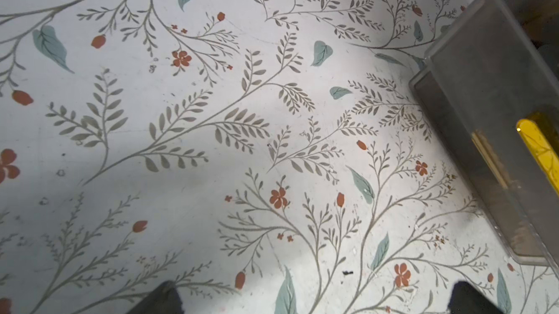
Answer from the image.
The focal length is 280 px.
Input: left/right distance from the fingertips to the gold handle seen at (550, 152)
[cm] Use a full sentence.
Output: The TCP must translate sideways to align with the gold handle seen at (550, 152), by 12.5 centimeters right.
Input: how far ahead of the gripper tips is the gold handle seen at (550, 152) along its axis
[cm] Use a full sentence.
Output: The approach depth from the fingertips to the gold handle seen at (550, 152) is about 6.7 centimeters.
